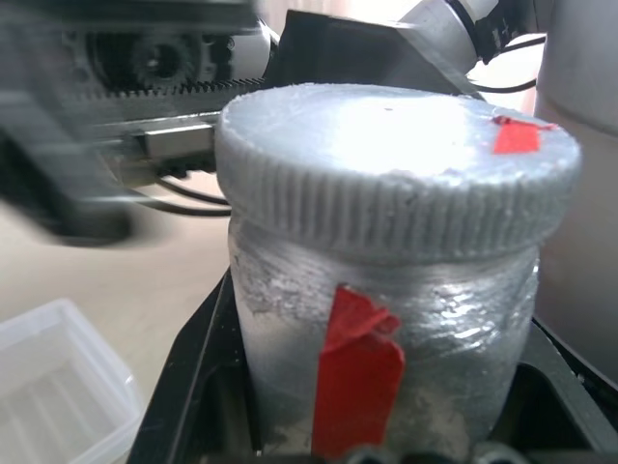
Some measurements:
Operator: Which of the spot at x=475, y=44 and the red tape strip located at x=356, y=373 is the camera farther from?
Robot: the spot at x=475, y=44
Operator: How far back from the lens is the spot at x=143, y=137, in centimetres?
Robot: 9.1 centimetres
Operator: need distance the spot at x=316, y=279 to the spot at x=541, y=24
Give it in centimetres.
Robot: 28.9 centimetres
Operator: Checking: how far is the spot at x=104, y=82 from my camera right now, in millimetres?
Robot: 86 millimetres
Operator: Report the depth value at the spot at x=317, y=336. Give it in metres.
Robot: 0.056 metres
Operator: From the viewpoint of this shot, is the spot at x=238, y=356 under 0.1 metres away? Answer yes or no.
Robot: yes
